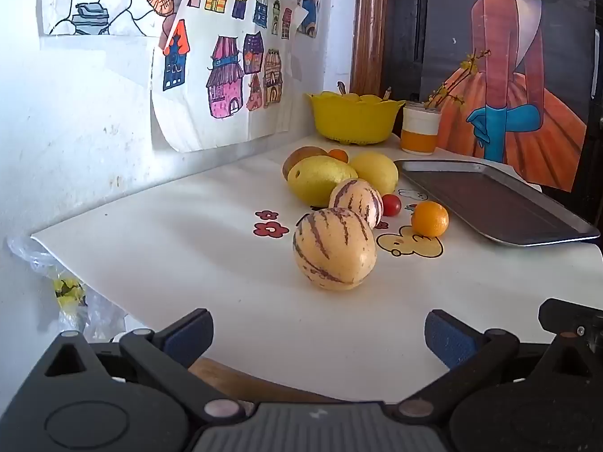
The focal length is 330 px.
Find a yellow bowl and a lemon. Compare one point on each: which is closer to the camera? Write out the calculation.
Yellow bowl: pixel (354, 116), depth ~ 61.7 cm
Lemon: pixel (375, 171), depth ~ 35.4 cm
Depths: 35.4 < 61.7
Closer to the camera: lemon
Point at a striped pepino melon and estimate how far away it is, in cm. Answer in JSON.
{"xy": [334, 248], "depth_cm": 19.0}
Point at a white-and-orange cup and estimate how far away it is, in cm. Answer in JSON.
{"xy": [420, 130], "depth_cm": 63.4}
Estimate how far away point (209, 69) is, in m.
0.354
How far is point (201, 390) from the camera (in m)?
0.065
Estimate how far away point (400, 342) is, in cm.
17.5
